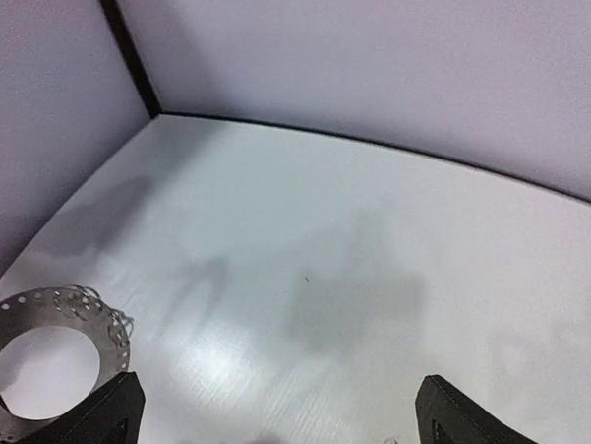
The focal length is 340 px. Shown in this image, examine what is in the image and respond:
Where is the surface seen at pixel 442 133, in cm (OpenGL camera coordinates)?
(25.0, 15.0, -52.4)

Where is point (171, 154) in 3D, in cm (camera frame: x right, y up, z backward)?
(-26.3, 14.5, -67.5)

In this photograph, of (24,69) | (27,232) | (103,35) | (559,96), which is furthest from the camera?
(103,35)

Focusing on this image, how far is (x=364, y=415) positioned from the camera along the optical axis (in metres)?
0.298

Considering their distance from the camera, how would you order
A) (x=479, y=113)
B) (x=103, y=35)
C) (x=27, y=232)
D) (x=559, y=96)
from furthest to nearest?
1. (x=103, y=35)
2. (x=27, y=232)
3. (x=479, y=113)
4. (x=559, y=96)

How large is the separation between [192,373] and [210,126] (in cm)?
54.6

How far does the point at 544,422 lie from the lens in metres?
0.244

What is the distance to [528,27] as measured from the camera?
1.065 ft

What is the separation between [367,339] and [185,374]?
216mm

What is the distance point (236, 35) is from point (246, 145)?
0.221 meters

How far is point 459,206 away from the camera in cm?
46.0

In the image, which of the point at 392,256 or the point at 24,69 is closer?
the point at 392,256

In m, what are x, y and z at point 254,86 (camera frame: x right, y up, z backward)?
(-0.084, 0.282, -0.658)

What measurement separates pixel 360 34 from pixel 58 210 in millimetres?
750

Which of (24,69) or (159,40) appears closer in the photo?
(24,69)

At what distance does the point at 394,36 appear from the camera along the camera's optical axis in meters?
0.445

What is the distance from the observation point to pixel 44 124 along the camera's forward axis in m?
0.587

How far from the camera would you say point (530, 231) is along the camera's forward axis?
1.336ft

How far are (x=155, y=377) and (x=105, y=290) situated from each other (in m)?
0.179

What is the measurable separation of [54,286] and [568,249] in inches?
32.68

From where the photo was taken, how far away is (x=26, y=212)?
58.8 cm

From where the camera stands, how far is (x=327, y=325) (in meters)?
0.375

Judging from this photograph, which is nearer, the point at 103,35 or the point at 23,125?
the point at 23,125
